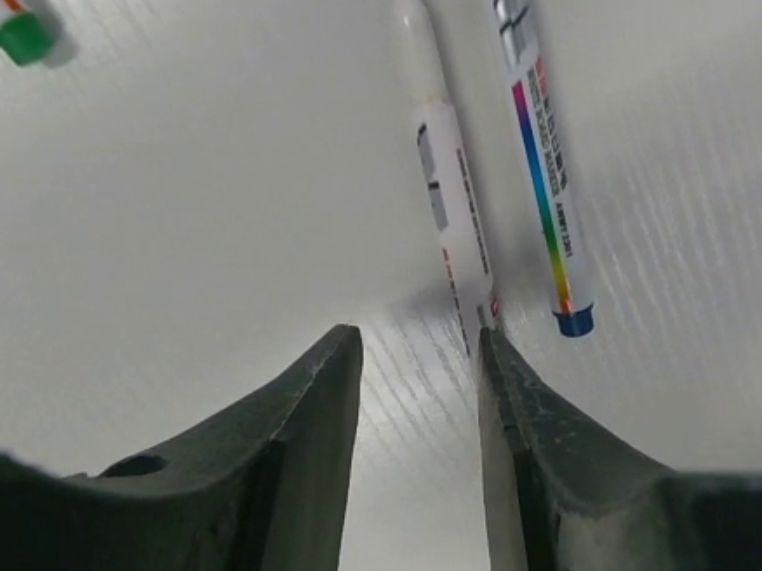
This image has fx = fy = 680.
Would tapping the green cap near (21, 37) from the right move it closer to the middle of the image? Answer: No.
If you extend the line from the blue cap near (574, 324) through the green cap near (21, 37) beyond the green cap near (21, 37), does it keep heading left or right horizontally? Answer: Left.
Suppose the photo fades out column by column, beginning on the right. Is the blue cap near (574, 324) gone before the middle of the picture? Answer: Yes.
